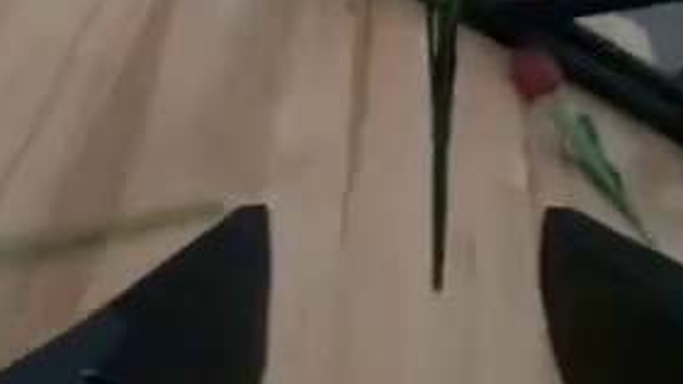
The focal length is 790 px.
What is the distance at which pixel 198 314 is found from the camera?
0.245 feet

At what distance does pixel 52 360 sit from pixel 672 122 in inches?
28.16

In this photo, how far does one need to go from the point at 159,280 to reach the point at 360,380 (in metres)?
0.309

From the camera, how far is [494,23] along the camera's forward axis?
63.9 cm

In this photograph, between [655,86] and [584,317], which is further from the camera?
[655,86]

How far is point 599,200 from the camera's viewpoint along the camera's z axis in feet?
1.913

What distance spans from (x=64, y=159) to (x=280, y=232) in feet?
0.369

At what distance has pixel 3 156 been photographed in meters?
0.352

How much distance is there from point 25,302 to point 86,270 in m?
0.029

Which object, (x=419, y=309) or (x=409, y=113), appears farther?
(x=409, y=113)

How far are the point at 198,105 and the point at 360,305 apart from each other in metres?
0.139

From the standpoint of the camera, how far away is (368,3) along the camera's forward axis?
0.584 metres

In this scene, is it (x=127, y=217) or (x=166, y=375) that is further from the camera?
(x=127, y=217)

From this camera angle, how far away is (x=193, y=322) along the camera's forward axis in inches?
2.87

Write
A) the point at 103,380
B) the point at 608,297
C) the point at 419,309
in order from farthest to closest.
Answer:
the point at 419,309
the point at 608,297
the point at 103,380

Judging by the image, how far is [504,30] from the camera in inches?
25.36

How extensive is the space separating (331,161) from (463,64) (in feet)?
0.621

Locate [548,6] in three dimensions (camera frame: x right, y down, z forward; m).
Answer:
(0.168, -0.151, 0.626)

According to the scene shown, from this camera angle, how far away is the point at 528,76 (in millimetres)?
616

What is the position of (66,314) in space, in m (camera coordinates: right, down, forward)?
(-0.111, 0.049, 0.325)

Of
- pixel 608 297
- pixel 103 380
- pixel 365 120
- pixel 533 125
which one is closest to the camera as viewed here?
pixel 103 380

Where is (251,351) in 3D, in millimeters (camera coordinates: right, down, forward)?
(-10, 18, 93)

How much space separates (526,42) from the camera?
0.649m
